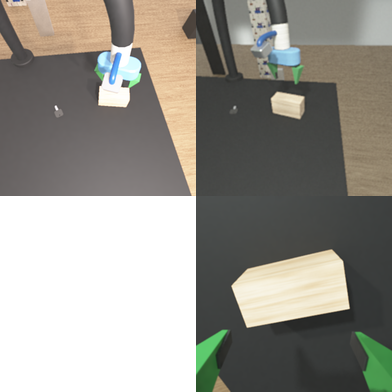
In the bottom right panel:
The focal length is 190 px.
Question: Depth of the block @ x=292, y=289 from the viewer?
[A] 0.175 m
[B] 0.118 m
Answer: A

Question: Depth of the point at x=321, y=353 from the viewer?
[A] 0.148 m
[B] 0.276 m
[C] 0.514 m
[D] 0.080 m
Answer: B

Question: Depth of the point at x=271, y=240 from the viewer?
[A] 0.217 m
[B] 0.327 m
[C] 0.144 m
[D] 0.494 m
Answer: A

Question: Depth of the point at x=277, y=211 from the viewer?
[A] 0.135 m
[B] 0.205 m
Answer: B

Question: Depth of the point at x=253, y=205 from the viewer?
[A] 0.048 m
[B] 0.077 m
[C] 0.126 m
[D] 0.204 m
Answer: D

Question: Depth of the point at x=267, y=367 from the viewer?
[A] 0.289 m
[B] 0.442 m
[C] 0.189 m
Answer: A

